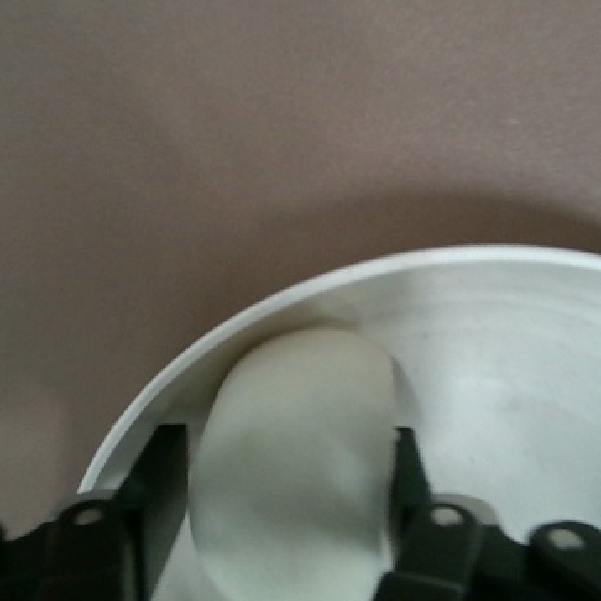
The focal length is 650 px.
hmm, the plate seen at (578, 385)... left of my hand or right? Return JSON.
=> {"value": "right"}
